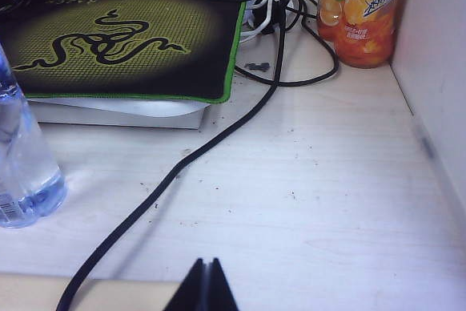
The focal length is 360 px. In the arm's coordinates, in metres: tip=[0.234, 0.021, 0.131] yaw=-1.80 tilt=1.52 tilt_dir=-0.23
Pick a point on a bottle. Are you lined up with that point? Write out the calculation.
Bottle: at (12, 159)
Going straight down, the gripper lands: below the image
Gap right in the image ≈ -0.140 m
Gap up in the image ≈ 0.117 m
Image right, in the arm's axes = (cos(yaw), sin(yaw)) = (cos(-1.80), sin(-1.80)) = (-0.227, -0.974)
Image up, in the arm's axes = (-sin(yaw), cos(yaw)) = (0.974, -0.227)
Move = gap right · image right + gap up · image up = -0.140 · (-0.227, -0.974) + 0.117 · (0.974, -0.227) = (0.146, 0.110) m
Target = tip + move = (0.234, 0.021) + (0.146, 0.110) = (0.380, 0.131) m
Distance to move = √(0.146² + 0.110²) = 0.183 m
Lined up (within 0.02 m)? 0.183 ≥ 0.02, so no
